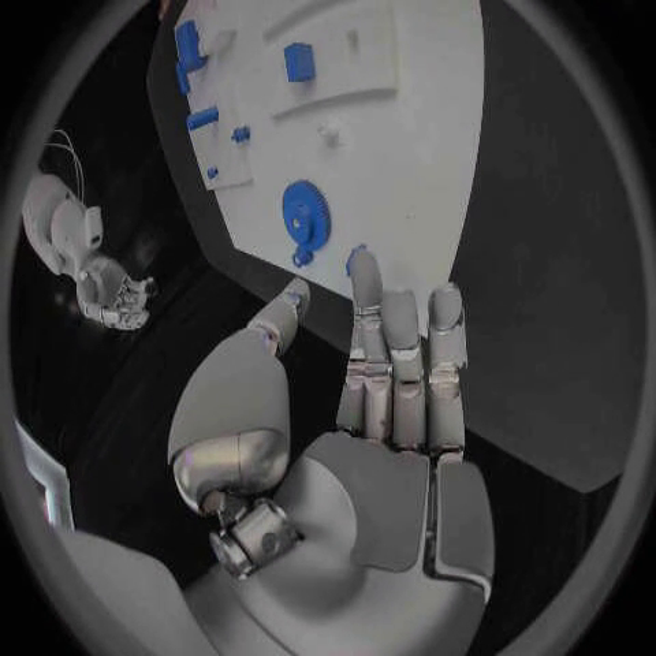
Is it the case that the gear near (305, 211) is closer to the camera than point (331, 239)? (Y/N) Y
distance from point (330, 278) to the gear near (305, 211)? The actual distance between point (330, 278) and the gear near (305, 211) is close to 83 mm.
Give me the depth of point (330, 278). The camera is separated from point (330, 278) by 237 mm.
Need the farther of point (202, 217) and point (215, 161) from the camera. Between point (202, 217) and point (215, 161), the more distant from the lens is point (202, 217).
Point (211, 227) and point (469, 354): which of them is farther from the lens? Depth comparison of point (211, 227) and point (469, 354): the farther is point (211, 227).
